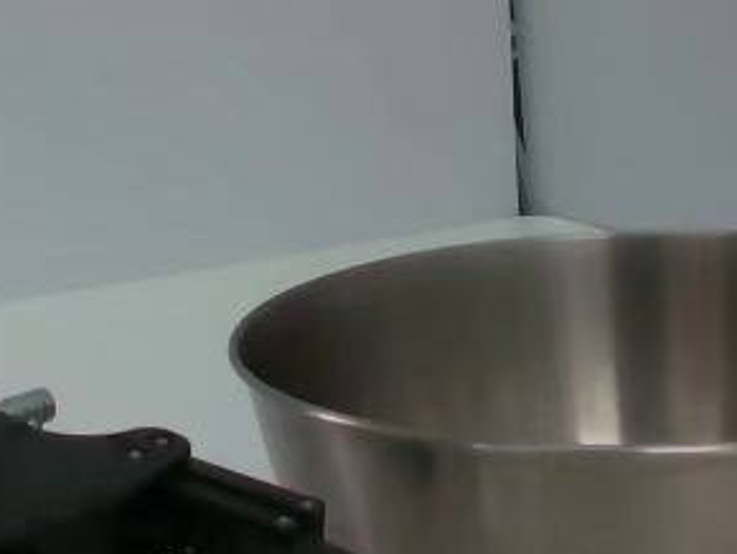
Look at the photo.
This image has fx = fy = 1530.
> what is distance of pixel (x=105, y=329) to the camera
Use a full sentence.
The depth of pixel (x=105, y=329) is 83.0 centimeters.
> Pixel (x=705, y=255) or pixel (x=550, y=179): which one is farther away from the camera? Use a full sentence.
Out of pixel (x=705, y=255) and pixel (x=550, y=179), the one further from the camera is pixel (x=550, y=179).
> Distance between pixel (x=105, y=329) and pixel (x=529, y=204) please
Use a full sentence.
distance from pixel (x=105, y=329) to pixel (x=529, y=204) is roughly 34.9 centimeters
> distance camera pixel (x=387, y=143)
Use a full sentence.
The camera's distance to pixel (x=387, y=143) comes out to 99.6 centimeters.
> Which lies at the greater depth: pixel (x=529, y=204) or pixel (x=730, y=265)? Use a full sentence.
From the camera's viewpoint, the farther of pixel (x=529, y=204) and pixel (x=730, y=265) is pixel (x=529, y=204).
